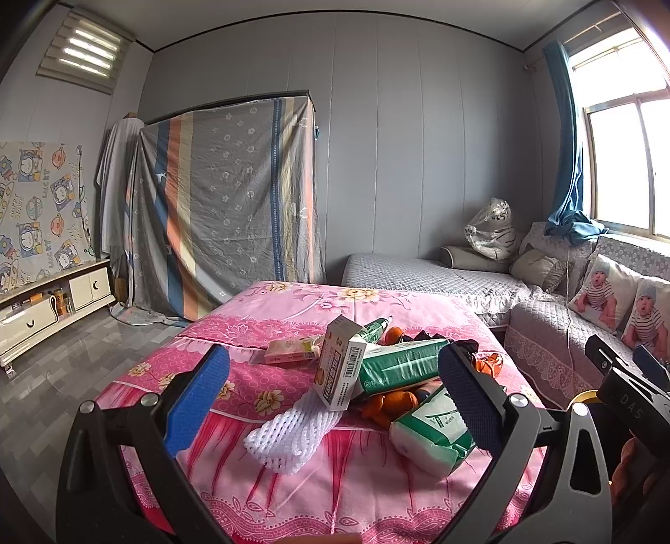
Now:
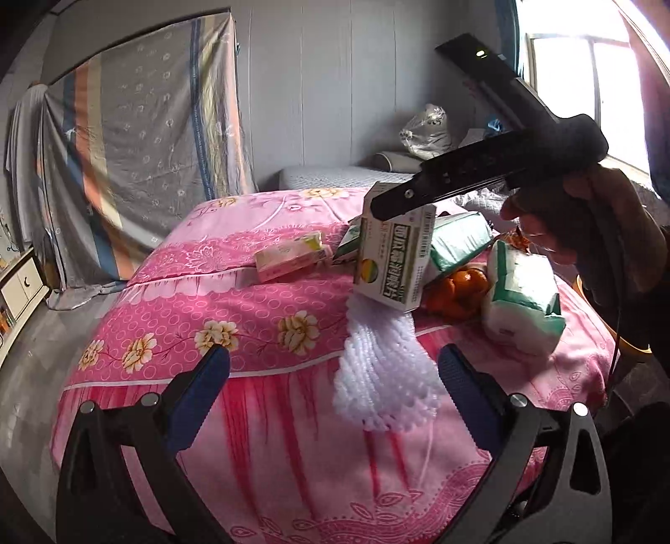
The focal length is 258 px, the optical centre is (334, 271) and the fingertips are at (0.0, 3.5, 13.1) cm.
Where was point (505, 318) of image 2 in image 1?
[400, 437]
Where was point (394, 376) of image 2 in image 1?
[289, 442]
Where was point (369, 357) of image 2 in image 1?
[285, 428]
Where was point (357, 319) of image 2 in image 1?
[297, 405]
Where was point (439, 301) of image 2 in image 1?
[369, 410]
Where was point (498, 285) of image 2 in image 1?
[412, 411]
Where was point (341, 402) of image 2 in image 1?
[248, 440]
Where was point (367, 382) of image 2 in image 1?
[271, 438]
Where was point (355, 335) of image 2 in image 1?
[287, 413]
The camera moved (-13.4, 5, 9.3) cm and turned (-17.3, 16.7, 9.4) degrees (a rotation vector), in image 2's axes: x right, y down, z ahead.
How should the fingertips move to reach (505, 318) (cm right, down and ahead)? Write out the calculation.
Same point in image 1: (400, 437)
Lens distortion: too large to triangulate
Depth by eye ≈ 19.0 cm
Right of the camera ≈ 15.2 cm
Down from the camera ≈ 4.1 cm
Offset = (right, down, depth) − fingertips = (15.2, 4.1, 19.0) − (0.0, 3.5, 13.1) = (15.2, 0.6, 5.9) cm
If I closed now, would that point be between the fingertips? no
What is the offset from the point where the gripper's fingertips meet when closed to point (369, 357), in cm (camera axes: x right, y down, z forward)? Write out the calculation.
Same point in image 1: (285, 428)
Lens distortion: significant, but it mostly cancels in the depth
Corrected for the turn = (285, 428) rotated by (17.3, -16.7, -9.4) degrees = (233, 355)
Parallax in x = 233 − 369 = -136 px
Pixels from centre = 233 − 334 = -101 px
Depth = (focal length × move right − pixels from centre × move ahead) ÷ parallax = (258 × (-13.4) − (-101) × 9.3) ÷ (-136) = (-3457.2 − (-939.3)) ÷ (-136) = -2517.9 ÷ (-136) = 18.5 cm
Right of the camera ≈ 2.6 cm
Down from the camera ≈ 6.4 cm
Offset = (right, down, depth) − fingertips = (2.6, 6.4, 18.5) − (0.0, 3.5, 13.1) = (2.6, 2.9, 5.4) cm
If I closed now, would that point be between the fingertips? no
